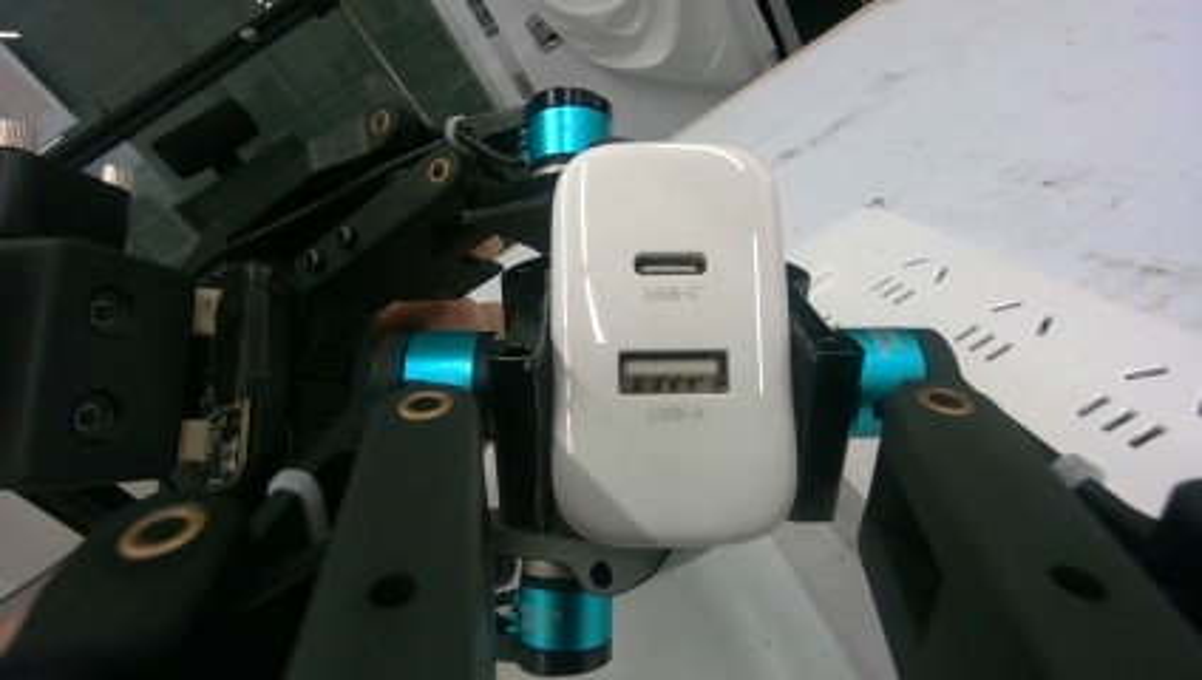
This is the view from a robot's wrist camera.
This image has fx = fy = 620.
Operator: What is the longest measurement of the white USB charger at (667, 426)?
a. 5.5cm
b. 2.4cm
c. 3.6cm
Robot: a.
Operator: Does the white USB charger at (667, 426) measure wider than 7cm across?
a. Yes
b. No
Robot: b.
